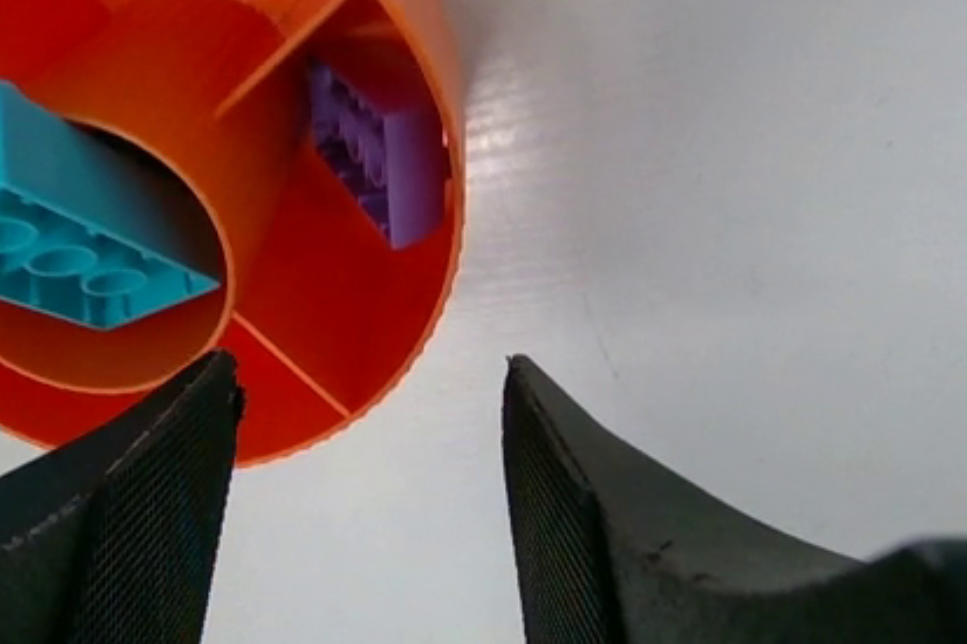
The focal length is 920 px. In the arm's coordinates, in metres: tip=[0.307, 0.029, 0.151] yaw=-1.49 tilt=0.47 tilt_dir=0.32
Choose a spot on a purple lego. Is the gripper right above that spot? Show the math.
Purple lego: pixel (375, 129)
Going straight down, the gripper lands at: (408, 233)
Offset right in the image ≈ -0.010 m
Offset up in the image ≈ 0.019 m
Image right, in the arm's axes = (cos(yaw), sin(yaw)) = (cos(-1.49), sin(-1.49)) = (0.081, -0.997)
Image up, in the arm's axes = (-sin(yaw), cos(yaw)) = (0.997, 0.081)
Move = offset right * image right + offset up * image up = -0.010 * (0.081, -0.997) + 0.019 * (0.997, 0.081) = (0.018, 0.012) m
New position = tip + move = (0.307, 0.029) + (0.018, 0.012) = (0.325, 0.041) m
Distance to move = sqrt(0.018^2 + 0.012^2) = 0.022 m
Lined up (within 0.02 m)? 0.022 >= 0.02, so no
